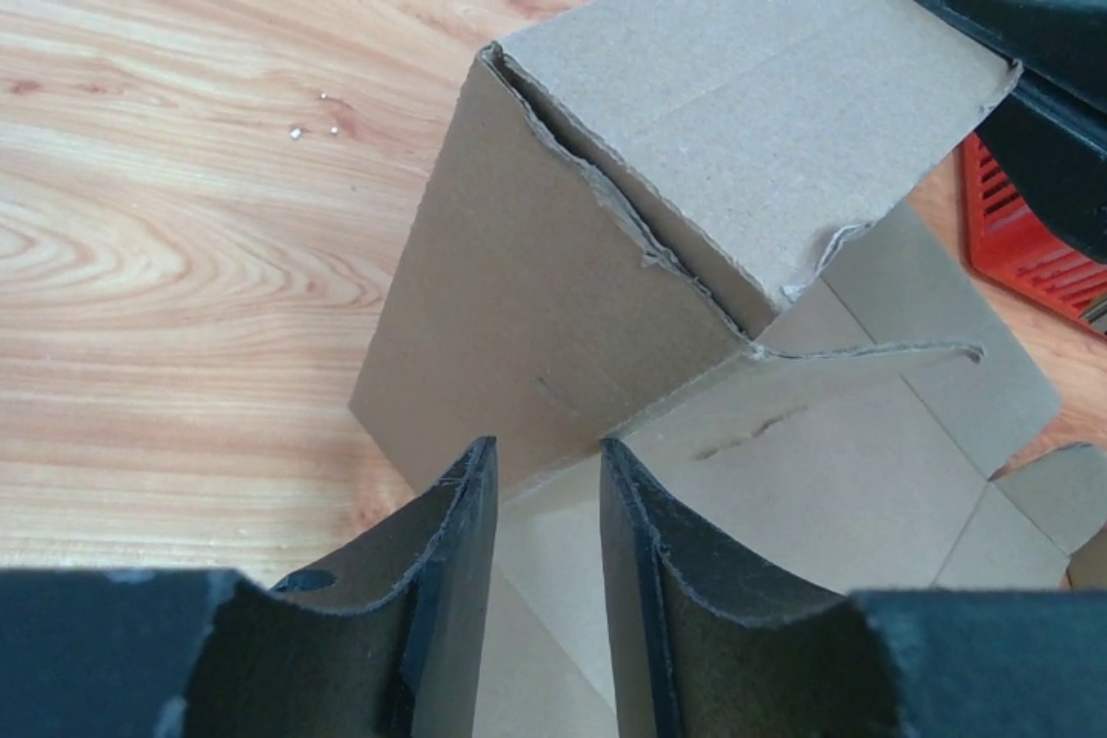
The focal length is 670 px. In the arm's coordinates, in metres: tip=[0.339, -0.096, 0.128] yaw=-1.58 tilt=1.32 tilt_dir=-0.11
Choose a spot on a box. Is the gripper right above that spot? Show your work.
Box: pixel (535, 308)
Spot straight below the gripper: (436, 535)
Offset right in the picture ≈ -0.010 m (measured in the arm's xy plane; from this camera angle, the point appears right of the landing spot)
Offset up in the picture ≈ 0.024 m
Picture right, in the arm's axes = (cos(yaw), sin(yaw)) = (cos(-1.58), sin(-1.58)) = (-0.009, -1.000)
Picture up, in the arm's axes = (-sin(yaw), cos(yaw)) = (1.000, -0.009)
Move = offset right × picture right + offset up × picture up = -0.010 × (-0.009, -1.000) + 0.024 × (1.000, -0.009) = (0.024, 0.010) m
New position = tip + move = (0.339, -0.096) + (0.024, 0.010) = (0.363, -0.086) m
Length of the move = √(0.024² + 0.010²) = 0.026 m
Lined up (within 0.02 m)? 0.026 ≥ 0.02, so no
